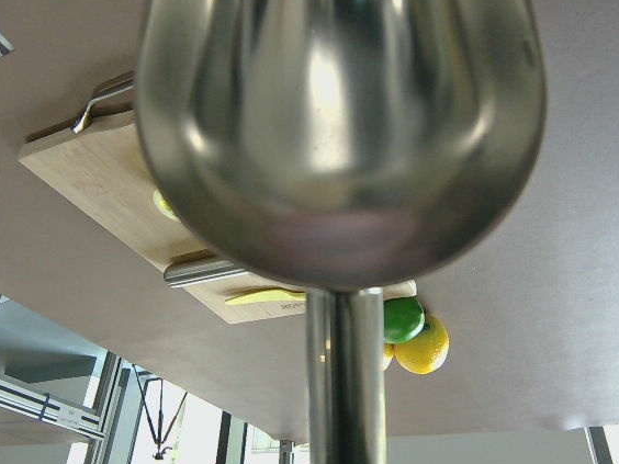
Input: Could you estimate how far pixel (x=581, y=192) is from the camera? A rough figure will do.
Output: ~17 in.
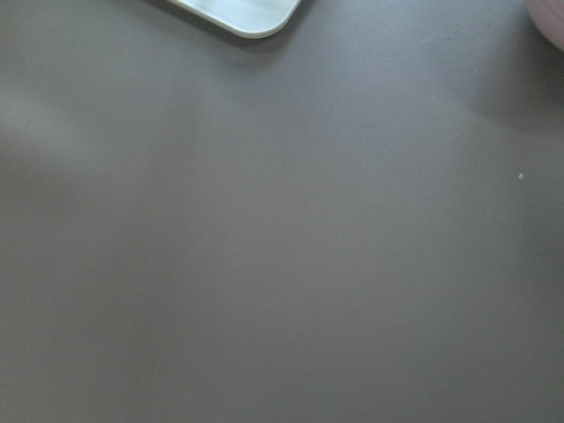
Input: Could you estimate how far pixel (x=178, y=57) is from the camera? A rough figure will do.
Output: ~15 in.
